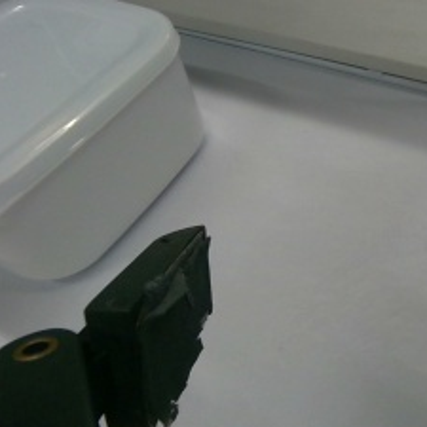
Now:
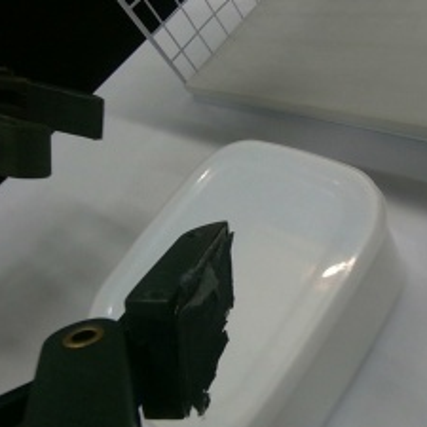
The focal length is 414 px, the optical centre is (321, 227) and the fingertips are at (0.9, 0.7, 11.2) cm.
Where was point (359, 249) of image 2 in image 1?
[147, 59]
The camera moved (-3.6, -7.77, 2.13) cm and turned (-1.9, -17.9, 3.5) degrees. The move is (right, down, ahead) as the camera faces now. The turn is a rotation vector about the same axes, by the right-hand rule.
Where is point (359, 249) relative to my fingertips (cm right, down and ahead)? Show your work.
In image 1: (147, 59)
Lens distortion: small
Without the rotation = (147, 59) rotated by (1.9, 17.9, -3.5) degrees = (275, 63)
Parallax in y = 63 - 249 = -186 px
Pixels from centre = 63 - 227 = -164 px
Depth = (focal length * move down - pixels from centre * move ahead) / parallax = (414 * (-7.77) - (-164) * 2.13) / (-186) = (-3216.78 - (-349.32)) / (-186) = -2867.46 / (-186) = 15.4 cm
Right of the camera = (x - centre x) * depth / focal length = (359 - 321) * 15.4 / 414 = 1.4 cm
Down from the camera = (y - centre y) * depth / focal length = (249 - 227) * 15.4 / 414 = 0.8 cm
Offset = (right, down, depth) - fingertips = (1.4, 0.8, 15.4) - (0.9, 0.7, 11.2) = (0.5, 0.1, 4.2) cm
Would closing now pinch that exact spot? no
